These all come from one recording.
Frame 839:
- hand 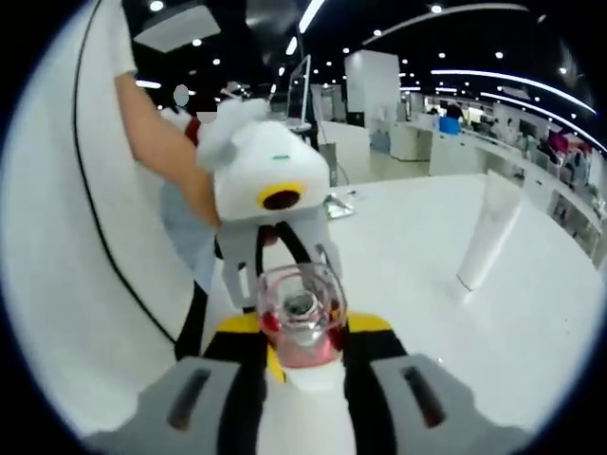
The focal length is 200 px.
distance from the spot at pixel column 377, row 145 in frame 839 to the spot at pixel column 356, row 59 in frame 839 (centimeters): 214
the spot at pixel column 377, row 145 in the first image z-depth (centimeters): 387
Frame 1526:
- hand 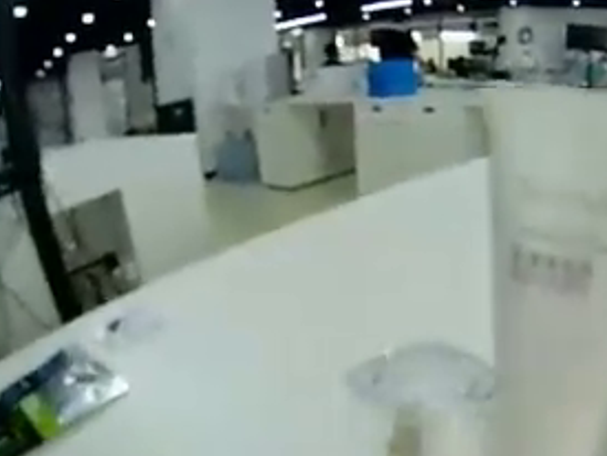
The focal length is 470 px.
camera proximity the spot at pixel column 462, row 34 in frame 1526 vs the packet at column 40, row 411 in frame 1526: packet at column 40, row 411 in frame 1526
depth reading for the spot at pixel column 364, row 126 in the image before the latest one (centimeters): 392
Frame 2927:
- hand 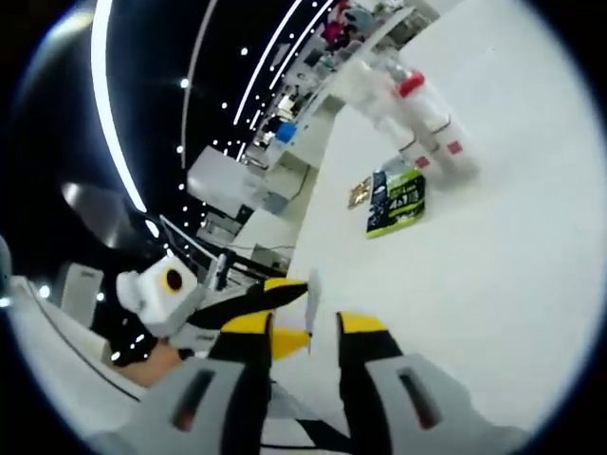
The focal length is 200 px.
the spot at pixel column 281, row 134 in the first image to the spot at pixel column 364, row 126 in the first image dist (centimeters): 460
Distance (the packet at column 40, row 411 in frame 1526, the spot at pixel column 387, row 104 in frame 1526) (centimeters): 272
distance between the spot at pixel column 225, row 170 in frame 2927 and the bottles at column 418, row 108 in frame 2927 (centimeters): 485
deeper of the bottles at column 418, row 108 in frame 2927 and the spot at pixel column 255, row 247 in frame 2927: spot at pixel column 255, row 247 in frame 2927
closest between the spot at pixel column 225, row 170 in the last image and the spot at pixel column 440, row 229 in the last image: spot at pixel column 440, row 229 in the last image
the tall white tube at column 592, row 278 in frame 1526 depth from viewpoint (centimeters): 10
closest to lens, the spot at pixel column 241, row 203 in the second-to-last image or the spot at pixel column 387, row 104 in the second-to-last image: spot at pixel column 387, row 104 in the second-to-last image
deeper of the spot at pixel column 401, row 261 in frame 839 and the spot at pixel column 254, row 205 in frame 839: spot at pixel column 401, row 261 in frame 839
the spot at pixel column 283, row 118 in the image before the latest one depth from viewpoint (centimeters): 369
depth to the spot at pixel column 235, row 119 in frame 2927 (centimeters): 482
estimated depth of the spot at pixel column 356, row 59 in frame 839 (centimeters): 316
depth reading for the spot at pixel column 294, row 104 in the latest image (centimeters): 484
